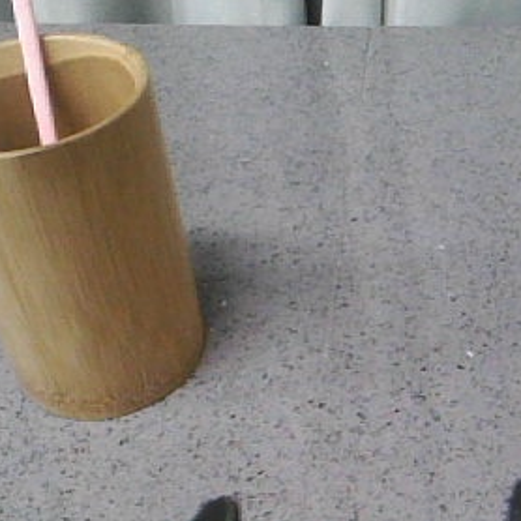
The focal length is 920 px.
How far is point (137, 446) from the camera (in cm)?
36.4
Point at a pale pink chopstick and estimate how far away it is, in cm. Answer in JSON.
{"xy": [34, 66], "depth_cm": 33.0}
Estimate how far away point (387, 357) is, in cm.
39.8
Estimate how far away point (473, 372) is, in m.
0.390
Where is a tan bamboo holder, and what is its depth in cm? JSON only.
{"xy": [68, 225], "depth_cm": 30.5}
